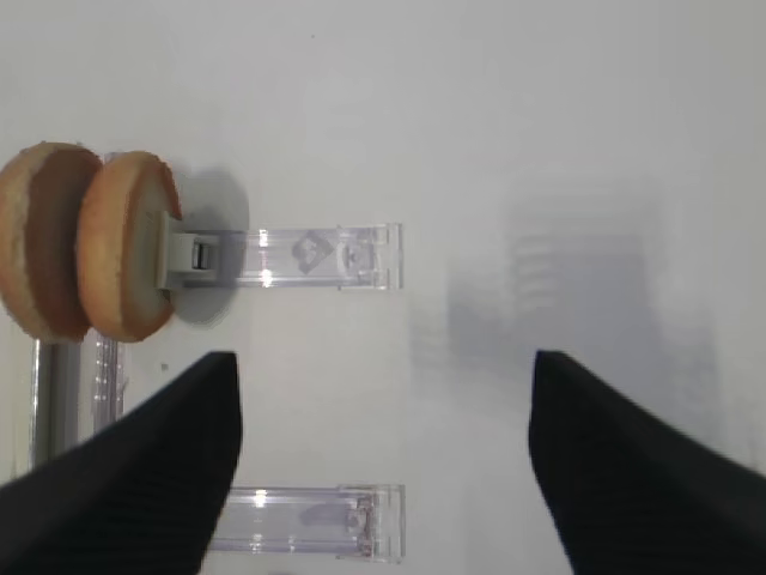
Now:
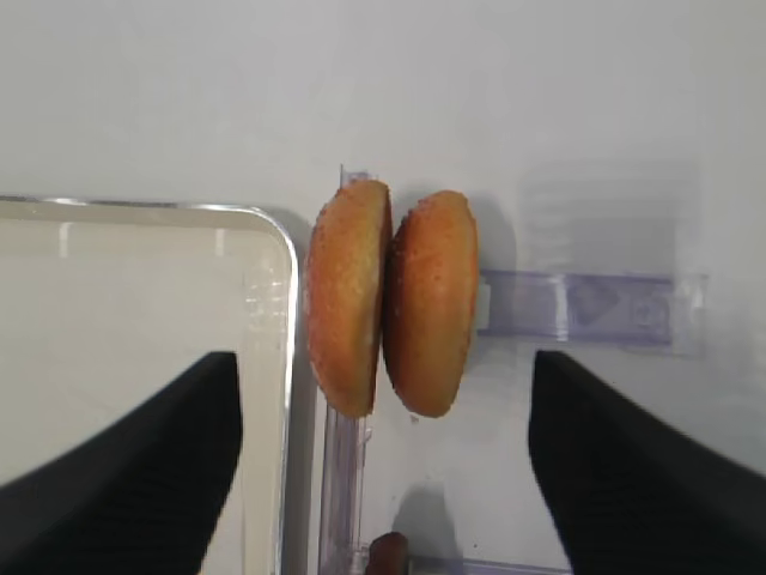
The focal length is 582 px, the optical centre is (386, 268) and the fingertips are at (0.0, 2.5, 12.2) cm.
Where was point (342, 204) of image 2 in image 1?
[15, 157]
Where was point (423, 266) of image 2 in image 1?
[88, 206]
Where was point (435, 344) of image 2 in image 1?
[94, 268]
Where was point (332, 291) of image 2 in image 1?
out of view
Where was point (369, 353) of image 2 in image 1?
[24, 274]
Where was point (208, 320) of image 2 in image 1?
out of view
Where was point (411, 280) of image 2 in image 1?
[80, 219]
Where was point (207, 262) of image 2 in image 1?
out of view
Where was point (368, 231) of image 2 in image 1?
[20, 173]
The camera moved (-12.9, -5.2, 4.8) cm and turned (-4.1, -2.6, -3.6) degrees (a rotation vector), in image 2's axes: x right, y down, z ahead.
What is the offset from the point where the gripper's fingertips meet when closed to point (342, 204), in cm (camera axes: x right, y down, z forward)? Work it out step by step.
Same point in image 1: (15, 157)
Lens distortion: small
Corrected for the turn = (15, 157) rotated by (4.1, 2.6, 3.6) degrees = (54, 95)
Disparity in x = 54 − 342 = -288 px
Pixels from centre = 54 − 386 = -332 px
Depth = (focal length × move right − pixels from centre × move ahead) / disparity = (582 × (-12.9) − (-332) × 4.8) / (-288) = (-7507.8 − (-1593.6)) / (-288) = -5914.2 / (-288) = 20.5 cm
Right of the camera = (x − centre x) × depth / focal length = (342 − 386) × 20.5 / 582 = -1.5 cm
Down from the camera = (y − centre y) × depth / focal length = (204 − 268) × 20.5 / 582 = -2.3 cm
Offset = (right, down, depth) − fingertips = (-1.5, -2.3, 20.5) − (0.0, 2.5, 12.2) = (-1.5, -4.8, 8.3) cm
Would the fingertips close on that exact spot? no
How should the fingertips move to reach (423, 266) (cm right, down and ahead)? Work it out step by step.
Same point in image 1: (88, 206)
Lens distortion: small
Corrected for the turn = (88, 206) rotated by (4.1, 2.6, 3.6) degrees = (123, 148)
Disparity in x = 123 − 423 = -300 px
Pixels from centre = 123 − 386 = -263 px
Depth = (focal length × move right − pixels from centre × move ahead) / disparity = (582 × (-12.9) − (-263) × 4.8) / (-300) = (-7507.8 − (-1262.4)) / (-300) = -6245.4 / (-300) = 20.8 cm
Right of the camera = (x − centre x) × depth / focal length = (423 − 386) × 20.8 / 582 = 1.3 cm
Down from the camera = (y − centre y) × depth / focal length = (266 − 268) × 20.8 / 582 = -0.1 cm
Offset = (right, down, depth) − fingertips = (1.3, -0.1, 20.8) − (0.0, 2.5, 12.2) = (1.3, -2.6, 8.6) cm
Would the fingertips close on that exact spot? no
